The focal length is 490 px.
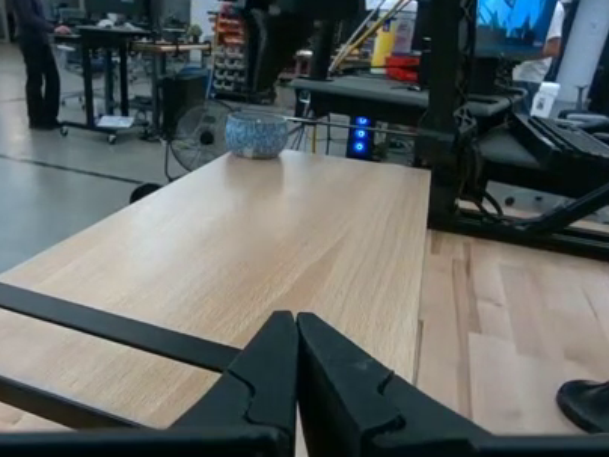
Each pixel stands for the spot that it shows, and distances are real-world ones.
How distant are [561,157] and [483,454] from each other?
80.4 centimetres

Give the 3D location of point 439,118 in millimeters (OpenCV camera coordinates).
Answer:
(180, -148, 689)

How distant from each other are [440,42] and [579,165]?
0.285 meters

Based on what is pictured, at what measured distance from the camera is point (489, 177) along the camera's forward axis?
0.762 metres

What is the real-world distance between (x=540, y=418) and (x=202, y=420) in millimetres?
421

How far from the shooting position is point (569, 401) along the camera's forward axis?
1.396 feet

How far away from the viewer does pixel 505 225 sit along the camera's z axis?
2.375 ft

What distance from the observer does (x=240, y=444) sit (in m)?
0.035

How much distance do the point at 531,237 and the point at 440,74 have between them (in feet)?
0.867

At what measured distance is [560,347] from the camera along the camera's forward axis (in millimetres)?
503

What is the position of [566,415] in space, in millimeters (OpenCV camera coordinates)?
(215, 156, 420)

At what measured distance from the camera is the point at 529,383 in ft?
1.459

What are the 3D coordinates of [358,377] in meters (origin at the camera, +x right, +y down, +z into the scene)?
(0.008, 0.023, 0.074)

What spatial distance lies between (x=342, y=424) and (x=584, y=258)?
0.735 metres

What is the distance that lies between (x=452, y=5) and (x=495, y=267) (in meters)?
0.332

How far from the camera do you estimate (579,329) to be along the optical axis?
535mm

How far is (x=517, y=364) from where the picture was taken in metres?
0.470

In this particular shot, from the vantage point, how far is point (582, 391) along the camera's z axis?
0.437 meters
